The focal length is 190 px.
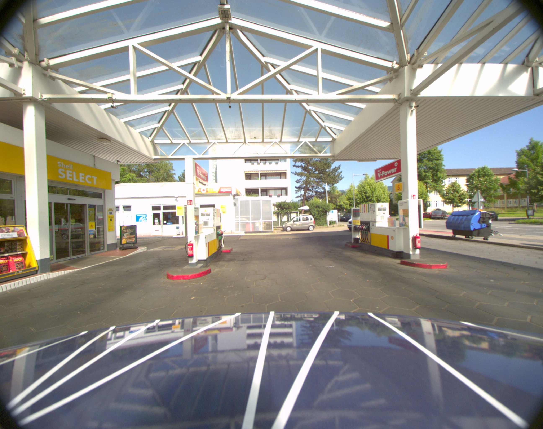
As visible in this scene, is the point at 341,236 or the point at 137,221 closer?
the point at 341,236

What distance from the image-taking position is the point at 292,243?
11757 millimetres

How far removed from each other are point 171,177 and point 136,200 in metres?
29.3

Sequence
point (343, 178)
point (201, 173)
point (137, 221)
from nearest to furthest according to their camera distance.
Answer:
point (201, 173) < point (137, 221) < point (343, 178)

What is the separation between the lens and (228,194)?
57.0 ft

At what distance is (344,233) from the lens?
54.1ft

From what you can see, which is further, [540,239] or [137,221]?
[137,221]

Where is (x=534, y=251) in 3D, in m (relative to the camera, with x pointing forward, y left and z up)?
(7.01, -9.63, -1.30)

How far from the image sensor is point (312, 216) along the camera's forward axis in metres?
22.9

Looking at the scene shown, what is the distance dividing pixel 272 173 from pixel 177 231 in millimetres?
18916

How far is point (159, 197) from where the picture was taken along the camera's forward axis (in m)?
17.2

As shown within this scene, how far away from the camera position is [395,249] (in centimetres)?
626

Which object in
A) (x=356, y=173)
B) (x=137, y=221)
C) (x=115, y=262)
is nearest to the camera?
(x=115, y=262)

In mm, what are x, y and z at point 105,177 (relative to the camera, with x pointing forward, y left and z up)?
(8437, 7414, 1707)

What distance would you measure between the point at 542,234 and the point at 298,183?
27.3 meters

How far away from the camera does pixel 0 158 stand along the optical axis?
5.09 m

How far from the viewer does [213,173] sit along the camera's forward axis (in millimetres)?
34352

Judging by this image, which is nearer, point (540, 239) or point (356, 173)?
point (540, 239)

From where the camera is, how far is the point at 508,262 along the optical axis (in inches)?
234

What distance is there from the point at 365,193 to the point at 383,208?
28488 millimetres

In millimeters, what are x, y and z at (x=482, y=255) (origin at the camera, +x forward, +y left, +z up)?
(6933, -7634, -1391)

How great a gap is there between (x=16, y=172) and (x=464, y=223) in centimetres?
1728

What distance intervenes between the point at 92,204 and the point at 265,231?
12.5m
